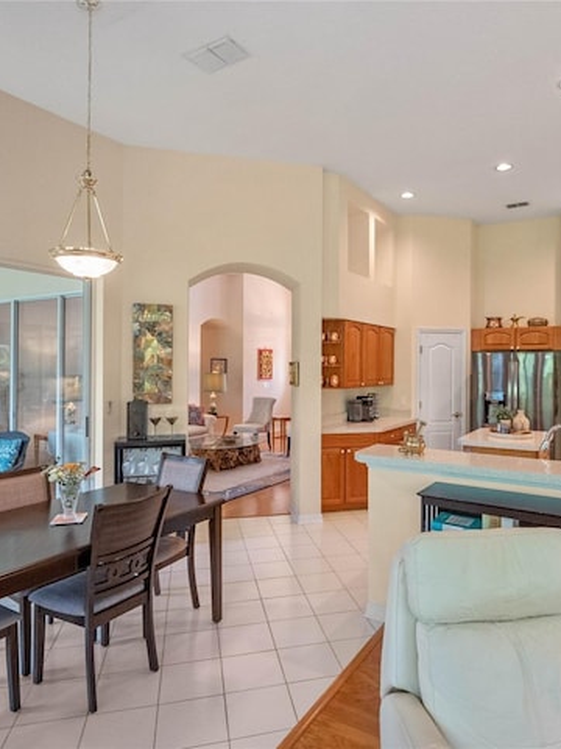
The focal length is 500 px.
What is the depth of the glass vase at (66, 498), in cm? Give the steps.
Opposite edges: (68, 483), (70, 518)
True size ≈ 19.4 cm
Apparent size = √((70 - 68)² + (518 - 483)²) = 35 px
Depth = focal length × true size / apparent size = 500 × 19.4 / 35 = 277.1 cm
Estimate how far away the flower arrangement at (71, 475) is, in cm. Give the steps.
Opposite edges: (44, 473), (100, 468)
True size ≈ 30.3 cm
Apparent size = √((100 - 44)² + (473 - 468)²) = 56 px
Depth = focal length × true size / apparent size = 500 × 30.3 / 56 = 270.5 cm
